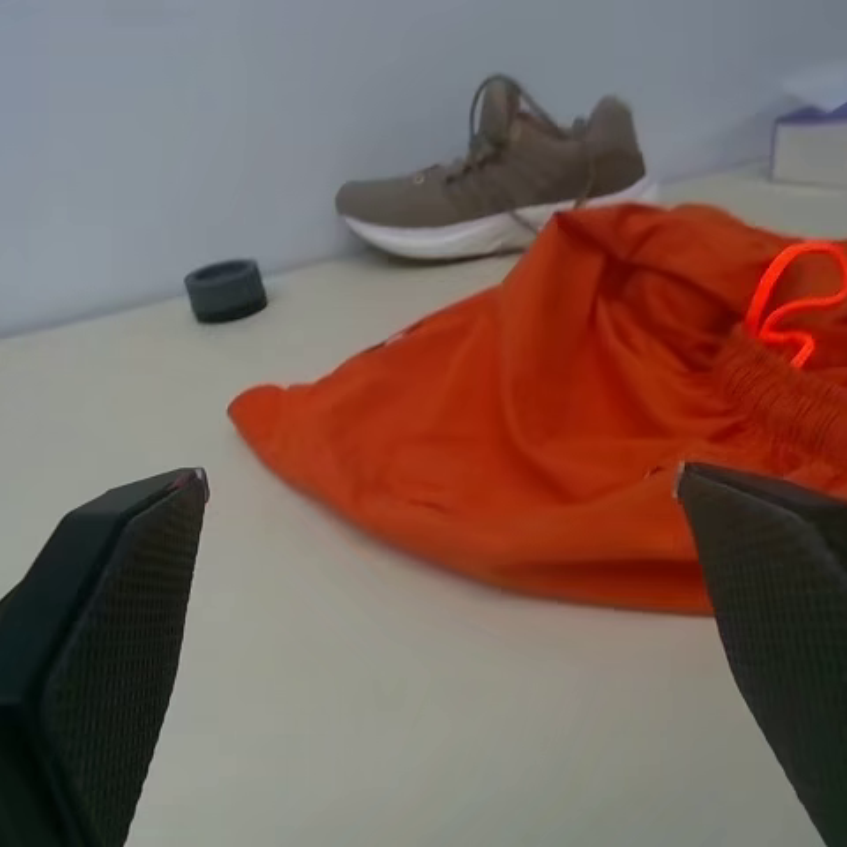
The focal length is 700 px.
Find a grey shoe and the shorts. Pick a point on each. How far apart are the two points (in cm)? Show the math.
Grey shoe: pixel (503, 166), depth ≈ 54.7 cm
Shorts: pixel (618, 424), depth ≈ 30.3 cm
Gap in the image plane ≈ 20.4 cm
Depth gap = 54.7 − 30.3 = 24.4 cm
Distance = √(gap in the image plane² + depth gap²) = √(20.4² + 24.4²) = 31.8 cm
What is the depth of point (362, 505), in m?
0.28
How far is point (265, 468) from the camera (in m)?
0.35
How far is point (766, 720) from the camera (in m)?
0.08
